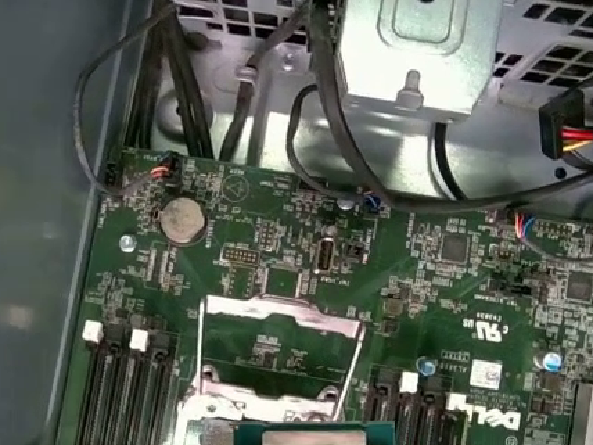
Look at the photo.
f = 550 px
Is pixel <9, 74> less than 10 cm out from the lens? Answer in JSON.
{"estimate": false}

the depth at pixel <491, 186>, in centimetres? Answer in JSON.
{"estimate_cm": 26.9}

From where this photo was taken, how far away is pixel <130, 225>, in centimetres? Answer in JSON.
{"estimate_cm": 24.8}

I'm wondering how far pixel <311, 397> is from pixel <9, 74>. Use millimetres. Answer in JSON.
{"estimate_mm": 171}

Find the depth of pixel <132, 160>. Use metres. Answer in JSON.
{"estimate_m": 0.252}

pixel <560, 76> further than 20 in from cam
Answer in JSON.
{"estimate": false}

